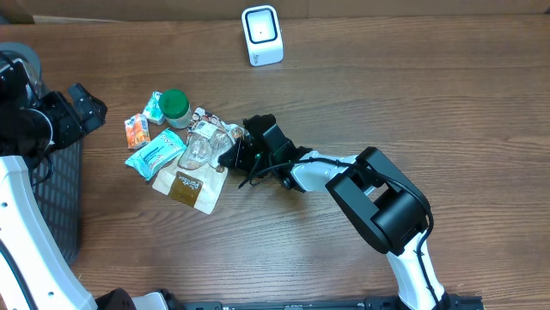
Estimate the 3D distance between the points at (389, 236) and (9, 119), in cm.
46.1
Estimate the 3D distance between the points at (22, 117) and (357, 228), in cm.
45.2
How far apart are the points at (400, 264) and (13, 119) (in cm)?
52.8
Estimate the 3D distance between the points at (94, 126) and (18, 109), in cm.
9.6
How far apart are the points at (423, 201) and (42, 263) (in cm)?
45.4
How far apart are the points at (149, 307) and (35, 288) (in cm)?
28.1
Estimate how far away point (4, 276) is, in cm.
35.7
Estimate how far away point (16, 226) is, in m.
0.36
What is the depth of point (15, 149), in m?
0.39
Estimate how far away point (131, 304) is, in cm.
48.0
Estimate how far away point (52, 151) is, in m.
0.53
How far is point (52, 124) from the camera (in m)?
0.51
